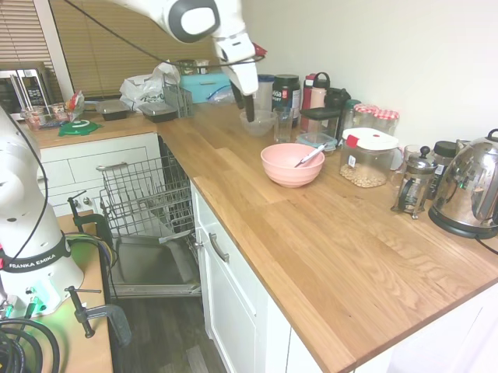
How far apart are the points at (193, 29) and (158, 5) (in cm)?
13.3
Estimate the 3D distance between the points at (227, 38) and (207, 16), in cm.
7.2
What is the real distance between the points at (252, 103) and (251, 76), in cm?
9.5
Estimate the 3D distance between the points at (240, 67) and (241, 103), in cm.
19.7
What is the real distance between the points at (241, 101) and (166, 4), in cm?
31.0
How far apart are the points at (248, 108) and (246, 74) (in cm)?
11.2
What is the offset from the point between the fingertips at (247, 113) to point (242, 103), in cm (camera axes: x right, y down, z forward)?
-1.4, -3.5, 2.2
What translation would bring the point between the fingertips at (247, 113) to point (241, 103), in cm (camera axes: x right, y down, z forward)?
-1.6, -3.5, 2.1
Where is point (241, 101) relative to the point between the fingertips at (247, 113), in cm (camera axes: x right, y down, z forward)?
-1.6, -4.0, 1.7
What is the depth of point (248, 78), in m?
0.685
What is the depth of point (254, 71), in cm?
68.3
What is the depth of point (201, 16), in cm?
61.3
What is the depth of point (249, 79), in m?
0.687
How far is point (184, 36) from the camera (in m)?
0.628
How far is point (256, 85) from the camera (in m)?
0.700
